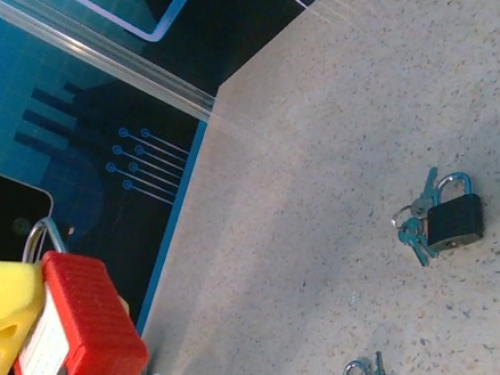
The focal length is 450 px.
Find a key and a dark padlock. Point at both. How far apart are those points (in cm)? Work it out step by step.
Key: pixel (423, 203), depth ≈ 30.7 cm
Dark padlock: pixel (453, 220), depth ≈ 27.1 cm
Difference across the image ≈ 1.4 cm
Depth difference = 30.7 - 27.1 = 3.6 cm
Total distance = √(difference across the image² + depth difference²) = √(1.4² + 3.6²) = 3.9 cm
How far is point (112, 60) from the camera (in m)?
0.813
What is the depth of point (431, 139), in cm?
32.5
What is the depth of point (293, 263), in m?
0.427
